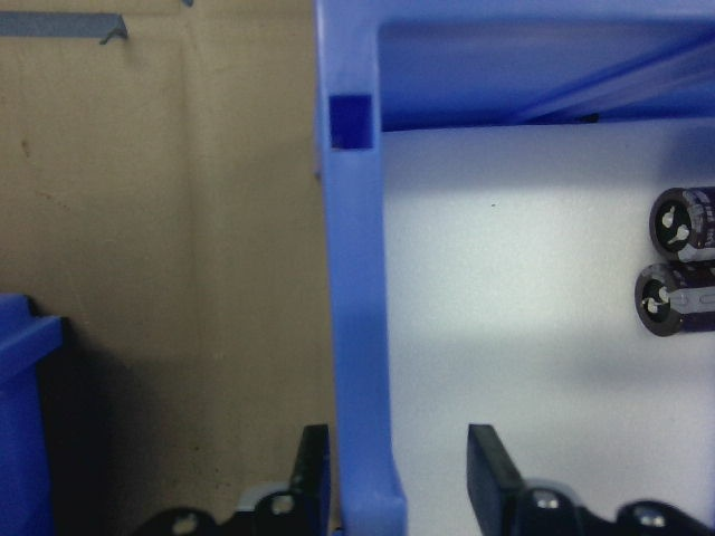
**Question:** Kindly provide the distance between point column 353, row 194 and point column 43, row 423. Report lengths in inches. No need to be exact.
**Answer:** 8

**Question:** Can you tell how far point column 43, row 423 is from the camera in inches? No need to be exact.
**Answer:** 9

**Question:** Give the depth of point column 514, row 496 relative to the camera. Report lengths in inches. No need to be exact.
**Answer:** 4

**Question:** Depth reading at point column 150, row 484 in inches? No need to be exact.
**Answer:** 9

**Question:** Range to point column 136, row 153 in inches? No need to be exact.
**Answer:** 8

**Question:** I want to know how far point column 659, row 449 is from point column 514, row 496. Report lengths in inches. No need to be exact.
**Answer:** 7

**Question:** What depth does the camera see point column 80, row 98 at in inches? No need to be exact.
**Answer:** 8

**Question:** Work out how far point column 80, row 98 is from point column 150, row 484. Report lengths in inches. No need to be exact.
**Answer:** 7

